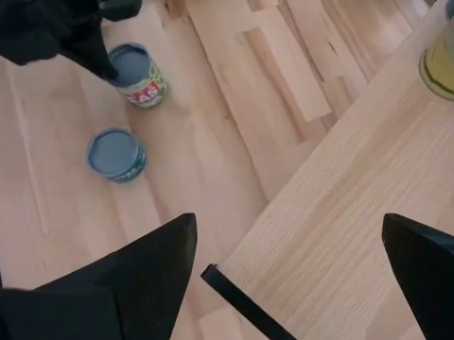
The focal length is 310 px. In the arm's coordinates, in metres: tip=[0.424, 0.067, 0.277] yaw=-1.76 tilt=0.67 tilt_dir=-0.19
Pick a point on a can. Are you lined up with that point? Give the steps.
Can: pixel (140, 83)
Where the gripper would land if lowered straight down: (278, 249)
Offset right in the image ≈ -0.168 m
Offset up in the image ≈ 0.208 m
Image right, in the arm's axes = (cos(yaw), sin(yaw)) = (cos(-1.76), sin(-1.76)) = (-0.188, -0.982)
Image up, in the arm's axes = (-sin(yaw), cos(yaw)) = (0.982, -0.188)
Move = offset right × image right + offset up × image up = -0.168 × (-0.188, -0.982) + 0.208 × (0.982, -0.188) = (0.236, 0.126) m
Target = tip + move = (0.424, 0.067) + (0.236, 0.126) = (0.660, 0.193) m
Distance to move = √(0.236² + 0.126²) = 0.268 m
Lined up (within 0.02 m)? 0.268 ≥ 0.02, so no
